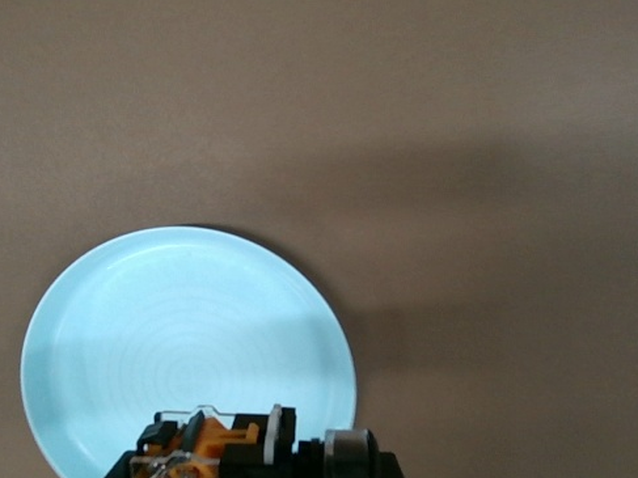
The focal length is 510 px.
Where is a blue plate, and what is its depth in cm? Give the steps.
Position in the image: (170, 317)
Opposite edges: (21, 387), (329, 309)
Apparent span = sqrt((329 - 21)^2 + (387 - 309)^2) = 318 px
Physical span: about 17.1 cm
Distance = focal length * physical span / apparent span = 510 * 17.1 / 318 = 27.4 cm
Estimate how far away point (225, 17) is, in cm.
24.5
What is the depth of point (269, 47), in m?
0.25
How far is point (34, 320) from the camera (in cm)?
26.4
